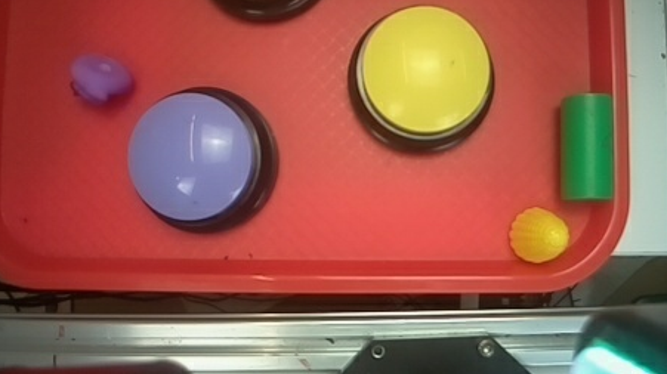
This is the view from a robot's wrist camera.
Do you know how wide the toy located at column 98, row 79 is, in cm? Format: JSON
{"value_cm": 3.2}
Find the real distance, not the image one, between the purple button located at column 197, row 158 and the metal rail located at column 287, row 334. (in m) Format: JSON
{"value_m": 0.116}
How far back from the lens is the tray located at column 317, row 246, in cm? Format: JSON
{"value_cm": 30.3}
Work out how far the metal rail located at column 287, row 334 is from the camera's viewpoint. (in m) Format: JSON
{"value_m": 0.295}
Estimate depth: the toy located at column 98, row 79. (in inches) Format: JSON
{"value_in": 11.0}
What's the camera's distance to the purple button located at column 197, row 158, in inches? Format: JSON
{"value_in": 10.6}
